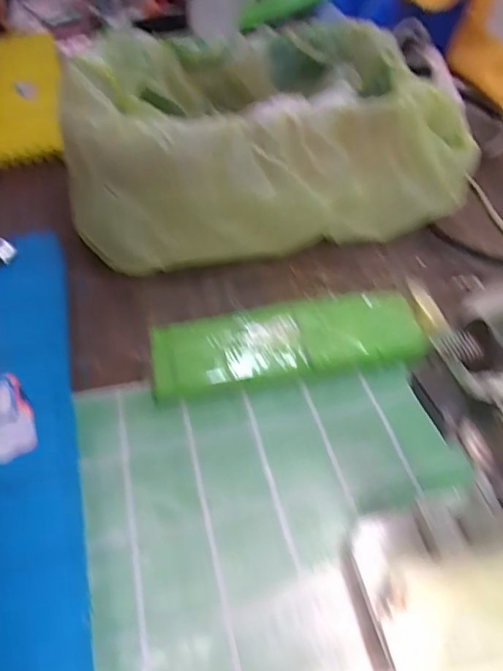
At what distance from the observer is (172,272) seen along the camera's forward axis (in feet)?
1.321

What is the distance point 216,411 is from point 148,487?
0.058 metres

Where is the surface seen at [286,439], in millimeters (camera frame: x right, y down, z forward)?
(21, 60, 309)

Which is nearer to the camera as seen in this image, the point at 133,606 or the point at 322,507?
the point at 133,606

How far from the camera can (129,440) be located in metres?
0.303

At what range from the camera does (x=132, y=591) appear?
0.838 feet

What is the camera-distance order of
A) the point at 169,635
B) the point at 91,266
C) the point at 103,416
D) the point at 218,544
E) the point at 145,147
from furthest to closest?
the point at 91,266 > the point at 145,147 > the point at 103,416 > the point at 218,544 > the point at 169,635

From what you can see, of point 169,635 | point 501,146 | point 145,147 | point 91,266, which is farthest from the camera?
point 501,146

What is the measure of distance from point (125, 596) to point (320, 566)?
0.095 meters

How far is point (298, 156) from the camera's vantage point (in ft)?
1.172

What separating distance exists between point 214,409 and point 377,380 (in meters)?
0.102

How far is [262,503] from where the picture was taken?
289mm

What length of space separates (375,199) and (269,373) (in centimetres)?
16.1

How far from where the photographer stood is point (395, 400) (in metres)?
0.326

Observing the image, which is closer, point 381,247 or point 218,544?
point 218,544

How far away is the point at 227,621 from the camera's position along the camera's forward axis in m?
0.249

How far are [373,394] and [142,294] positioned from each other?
0.606ft

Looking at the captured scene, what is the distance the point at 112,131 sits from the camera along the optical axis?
365 mm

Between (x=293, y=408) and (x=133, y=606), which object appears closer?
(x=133, y=606)

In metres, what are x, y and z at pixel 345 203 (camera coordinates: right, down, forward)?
(0.068, -0.096, 0.389)

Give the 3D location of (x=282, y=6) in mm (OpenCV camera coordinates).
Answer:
(41, -438, 711)

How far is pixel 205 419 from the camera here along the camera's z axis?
0.316 m
